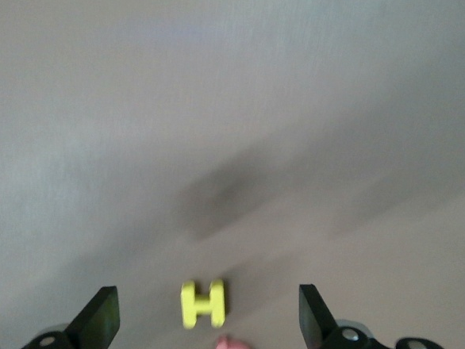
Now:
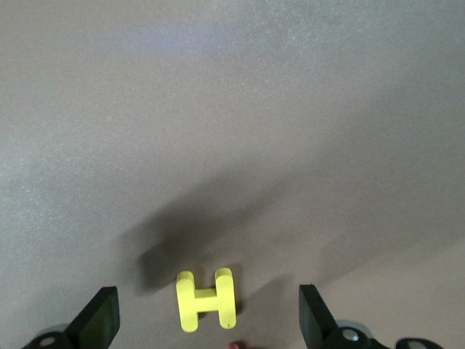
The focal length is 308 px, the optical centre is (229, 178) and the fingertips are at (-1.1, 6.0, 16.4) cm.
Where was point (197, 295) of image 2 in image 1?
[197, 298]
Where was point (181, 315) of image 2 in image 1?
[183, 312]
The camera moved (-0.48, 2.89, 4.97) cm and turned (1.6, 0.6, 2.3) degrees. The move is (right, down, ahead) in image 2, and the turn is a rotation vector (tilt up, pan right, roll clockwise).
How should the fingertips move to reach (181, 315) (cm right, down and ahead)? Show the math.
Same point in image 1: (183, 312)
Lens distortion: small
Without the rotation = (183, 312) rotated by (-1.6, -0.6, -2.3) degrees = (185, 324)
Disparity in y = 324 − 315 = 9 px, too small to triangulate
Estimated depth ≈ 15.8 cm
Right of the camera = (x − centre x) × depth / focal length = (181 − 229) × 15.8 / 308 = -2.5 cm
Down from the camera = (y − centre y) × depth / focal length = (315 − 178) × 15.8 / 308 = 7.0 cm
Offset = (right, down, depth) − fingertips = (-2.5, 7.0, 15.8) − (-1.1, 6.0, 16.4) = (-1.4, 1.0, -0.6) cm
Between the fingers? maybe
